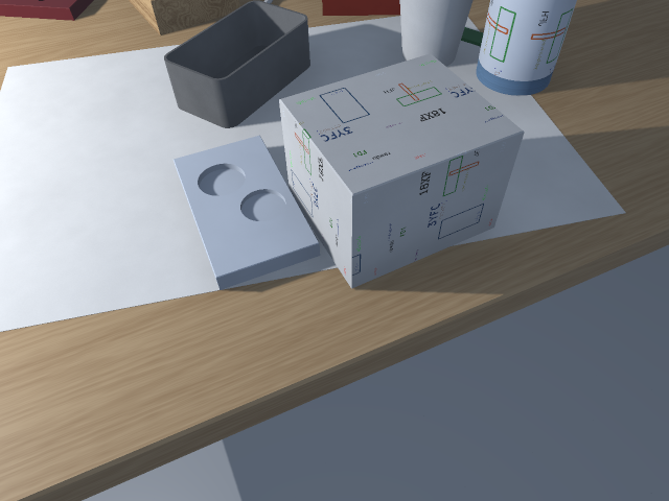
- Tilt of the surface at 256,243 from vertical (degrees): 90°
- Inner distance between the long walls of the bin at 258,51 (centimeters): 6 centimetres
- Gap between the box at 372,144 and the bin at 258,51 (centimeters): 10 centimetres
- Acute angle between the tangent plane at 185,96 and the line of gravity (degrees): 0°
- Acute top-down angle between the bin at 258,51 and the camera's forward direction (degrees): 35°
